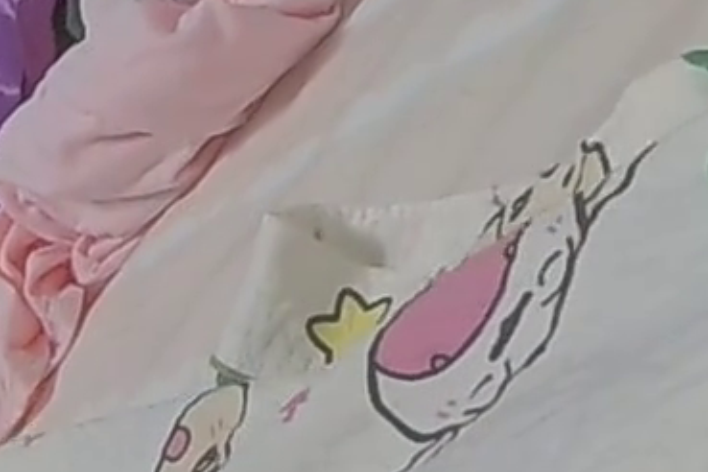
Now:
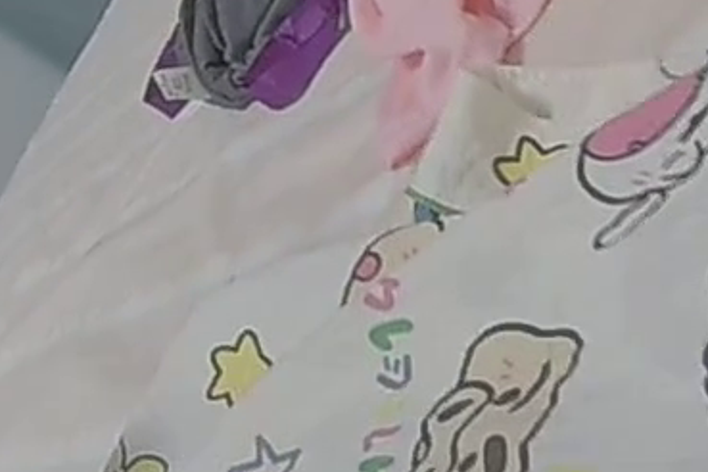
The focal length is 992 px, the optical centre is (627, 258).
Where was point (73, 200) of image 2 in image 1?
out of view
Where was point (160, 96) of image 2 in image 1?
out of view
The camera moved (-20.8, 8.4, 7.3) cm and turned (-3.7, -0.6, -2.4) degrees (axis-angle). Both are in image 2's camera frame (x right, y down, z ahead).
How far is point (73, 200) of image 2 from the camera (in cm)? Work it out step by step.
In image 1: out of view, so can't triangulate
Estimated depth ≈ 66.6 cm
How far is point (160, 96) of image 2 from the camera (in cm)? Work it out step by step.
In image 1: out of view, so can't triangulate
Estimated depth ≈ 59.0 cm
